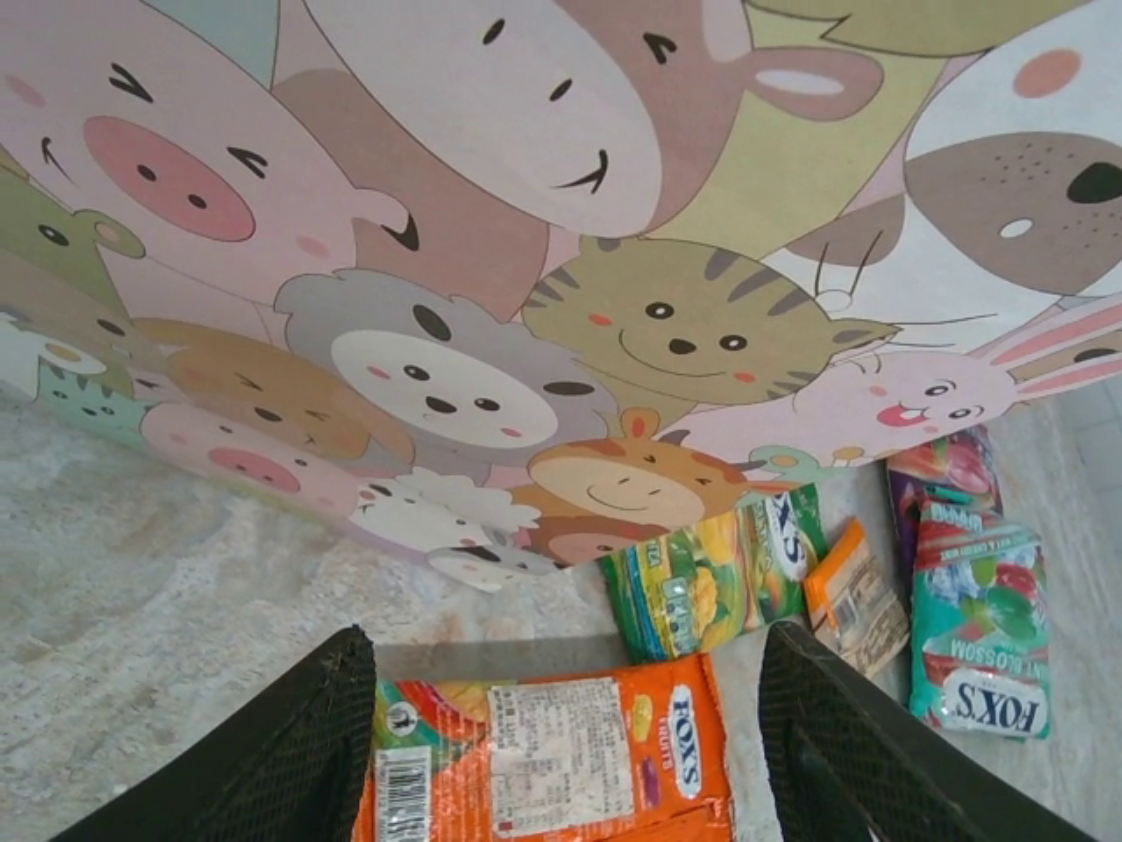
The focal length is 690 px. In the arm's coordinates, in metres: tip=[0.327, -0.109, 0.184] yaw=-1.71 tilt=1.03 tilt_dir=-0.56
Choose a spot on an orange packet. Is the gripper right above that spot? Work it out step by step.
Orange packet: pixel (605, 755)
Where the gripper would land: (274, 704)
Error right in the image ≈ 0.114 m
Error up in the image ≈ -0.016 m
Image right, in the arm's axes = (cos(yaw), sin(yaw)) = (cos(-1.71), sin(-1.71)) = (-0.139, -0.990)
Image up, in the arm's axes = (-sin(yaw), cos(yaw)) = (0.990, -0.139)
Move = error right × image right + error up × image up = 0.114 × (-0.139, -0.990) + (-0.016) × (0.990, -0.139) = (-0.032, -0.111) m
New position = tip + move = (0.327, -0.109) + (-0.032, -0.111) = (0.295, -0.220) m
Distance to move = √((-0.032)² + (-0.111)²) = 0.116 m
Lined up (within 0.02 m)? 0.116 ≥ 0.02, so no
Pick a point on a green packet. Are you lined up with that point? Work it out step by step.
Green packet: pixel (714, 579)
Where the gripper would land: (274, 704)
Error right in the image ≈ 0.181 m
Error up in the image ≈ 0.057 m
Image right, in the arm's axes = (cos(yaw), sin(yaw)) = (cos(-1.71), sin(-1.71)) = (-0.139, -0.990)
Image up, in the arm's axes = (-sin(yaw), cos(yaw)) = (0.990, -0.139)
Move = error right × image right + error up × image up = 0.181 × (-0.139, -0.990) + 0.057 × (0.990, -0.139) = (0.031, -0.187) m
New position = tip + move = (0.327, -0.109) + (0.031, -0.187) = (0.358, -0.296) m
Distance to move = √(0.031² + (-0.187)²) = 0.190 m
Lined up (within 0.02 m)? 0.190 ≥ 0.02, so no
